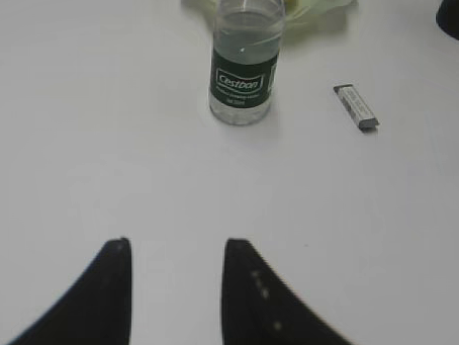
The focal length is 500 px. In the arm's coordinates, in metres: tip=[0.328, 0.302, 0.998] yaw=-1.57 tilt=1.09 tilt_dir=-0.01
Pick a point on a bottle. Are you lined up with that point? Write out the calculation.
Bottle: pixel (247, 38)
Going straight down, the gripper lands: below the picture
Offset right in the picture ≈ 0.064 m
Offset up in the picture ≈ 0.277 m
Picture right, in the arm's axes = (cos(yaw), sin(yaw)) = (cos(-1.57), sin(-1.57)) = (0.001, -1.000)
Picture up, in the arm's axes = (-sin(yaw), cos(yaw)) = (1.000, 0.001)
Move = offset right × picture right + offset up × picture up = 0.064 × (0.001, -1.000) + 0.277 × (1.000, 0.001) = (0.277, -0.064) m
New position = tip + move = (0.328, 0.302) + (0.277, -0.064) = (0.605, 0.238) m
Length of the move = √(0.277² + (-0.064)²) = 0.284 m
Lined up (within 0.02 m)? 0.284 ≥ 0.02, so no
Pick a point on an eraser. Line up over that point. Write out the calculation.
Eraser: pixel (356, 105)
Going straight down, the gripper lands: below the picture
Offset right in the picture ≈ 0.182 m
Offset up in the picture ≈ 0.293 m
Picture right, in the arm's axes = (cos(yaw), sin(yaw)) = (cos(-1.57), sin(-1.57)) = (0.001, -1.000)
Picture up, in the arm's axes = (-sin(yaw), cos(yaw)) = (1.000, 0.001)
Move = offset right × picture right + offset up × picture up = 0.182 × (0.001, -1.000) + 0.293 × (1.000, 0.001) = (0.293, -0.182) m
New position = tip + move = (0.328, 0.302) + (0.293, -0.182) = (0.621, 0.120) m
Length of the move = √(0.293² + (-0.182)²) = 0.345 m
Lined up to begin with (within 0.02 m)? 0.345 ≥ 0.02, so no
